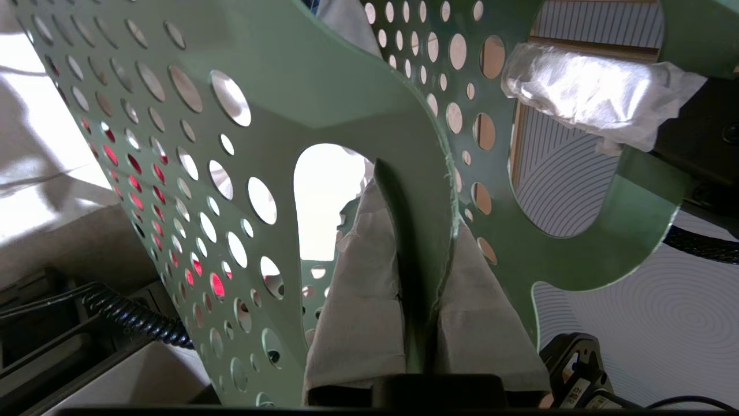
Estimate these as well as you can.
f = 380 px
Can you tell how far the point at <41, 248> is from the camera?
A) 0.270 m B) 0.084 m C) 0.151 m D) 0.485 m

D

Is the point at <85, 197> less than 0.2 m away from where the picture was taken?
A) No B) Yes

A

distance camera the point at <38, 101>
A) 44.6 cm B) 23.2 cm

A

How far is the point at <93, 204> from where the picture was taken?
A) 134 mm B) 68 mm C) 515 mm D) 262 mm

C

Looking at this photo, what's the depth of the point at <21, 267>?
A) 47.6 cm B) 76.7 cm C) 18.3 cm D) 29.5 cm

A

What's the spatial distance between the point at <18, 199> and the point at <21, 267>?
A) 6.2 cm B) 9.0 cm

B

